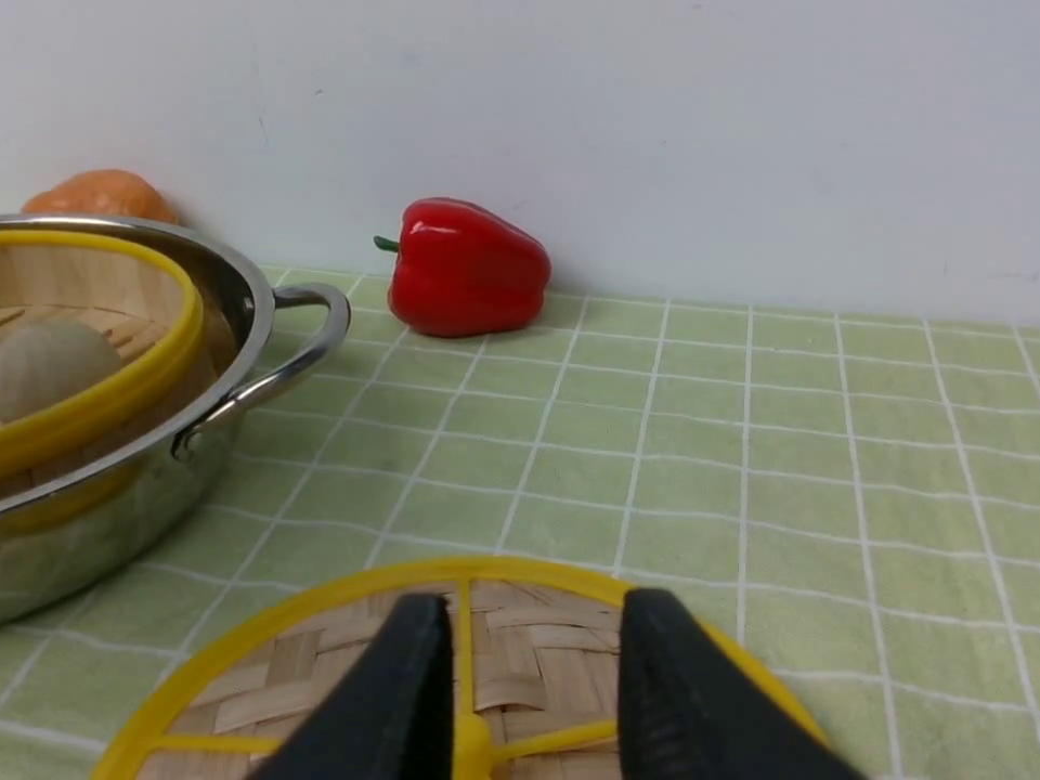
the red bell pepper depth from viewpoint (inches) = 20
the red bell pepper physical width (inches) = 3
